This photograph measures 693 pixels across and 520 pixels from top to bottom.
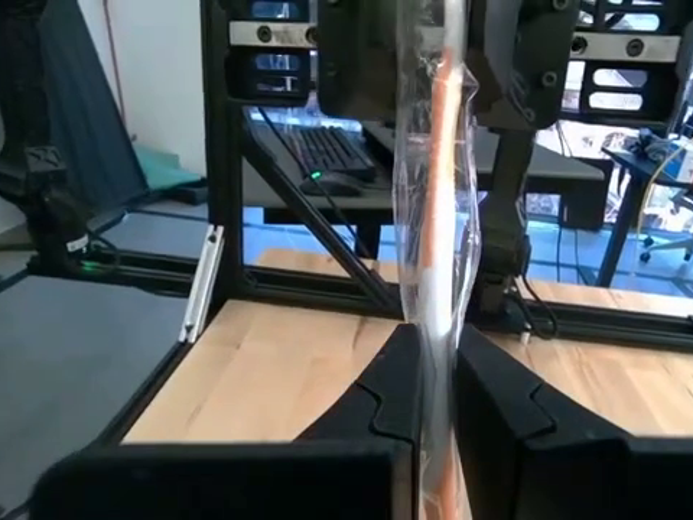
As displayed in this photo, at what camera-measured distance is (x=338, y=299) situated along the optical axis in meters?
0.662

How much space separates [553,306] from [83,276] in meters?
0.684

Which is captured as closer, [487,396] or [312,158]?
[487,396]

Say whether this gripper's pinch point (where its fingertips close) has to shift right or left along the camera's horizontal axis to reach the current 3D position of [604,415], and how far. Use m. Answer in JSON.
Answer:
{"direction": "right", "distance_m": 0.266}

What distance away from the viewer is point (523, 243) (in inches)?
22.67

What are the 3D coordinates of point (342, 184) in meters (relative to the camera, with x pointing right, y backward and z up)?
(-0.004, -0.928, 0.150)

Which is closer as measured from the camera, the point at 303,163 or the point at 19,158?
the point at 19,158

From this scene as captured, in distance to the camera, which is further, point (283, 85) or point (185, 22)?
point (185, 22)

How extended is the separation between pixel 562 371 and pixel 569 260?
8.865ft

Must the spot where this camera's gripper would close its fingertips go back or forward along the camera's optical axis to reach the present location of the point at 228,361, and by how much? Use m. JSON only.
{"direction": "forward", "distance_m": 0.438}

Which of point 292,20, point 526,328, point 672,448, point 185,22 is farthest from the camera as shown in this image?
point 185,22

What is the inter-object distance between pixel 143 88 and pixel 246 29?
12.329 feet

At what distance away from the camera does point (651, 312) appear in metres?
0.686

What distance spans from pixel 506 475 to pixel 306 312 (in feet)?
1.961

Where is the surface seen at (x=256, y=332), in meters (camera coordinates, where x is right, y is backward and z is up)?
(-0.111, -0.602, -0.092)

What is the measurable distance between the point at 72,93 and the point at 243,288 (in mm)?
2625

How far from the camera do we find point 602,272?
2654 millimetres

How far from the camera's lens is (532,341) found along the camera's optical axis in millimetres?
615

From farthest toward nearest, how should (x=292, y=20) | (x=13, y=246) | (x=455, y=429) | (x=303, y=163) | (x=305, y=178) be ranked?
(x=13, y=246)
(x=303, y=163)
(x=305, y=178)
(x=292, y=20)
(x=455, y=429)

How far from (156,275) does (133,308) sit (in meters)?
1.651

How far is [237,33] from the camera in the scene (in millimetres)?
191

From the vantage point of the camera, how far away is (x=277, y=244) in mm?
844

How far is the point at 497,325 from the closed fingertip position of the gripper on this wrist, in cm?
55.2

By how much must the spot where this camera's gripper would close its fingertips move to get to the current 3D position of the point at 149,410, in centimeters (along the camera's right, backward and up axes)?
(-21.1, -36.3, -12.7)

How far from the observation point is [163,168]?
3.639 meters

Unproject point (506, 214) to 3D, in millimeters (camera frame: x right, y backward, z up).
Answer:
(198, -561, 56)

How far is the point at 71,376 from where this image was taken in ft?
5.746
